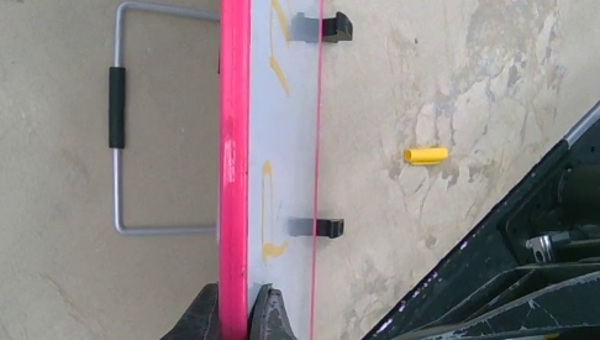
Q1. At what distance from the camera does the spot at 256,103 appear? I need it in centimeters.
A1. 12.2cm

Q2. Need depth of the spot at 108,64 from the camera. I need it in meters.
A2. 0.342m

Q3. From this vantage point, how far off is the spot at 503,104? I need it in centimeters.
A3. 53.2cm

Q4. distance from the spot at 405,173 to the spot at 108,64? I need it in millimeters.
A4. 265mm

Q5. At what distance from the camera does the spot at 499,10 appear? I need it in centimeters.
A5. 52.2cm

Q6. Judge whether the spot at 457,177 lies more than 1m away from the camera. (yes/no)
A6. no

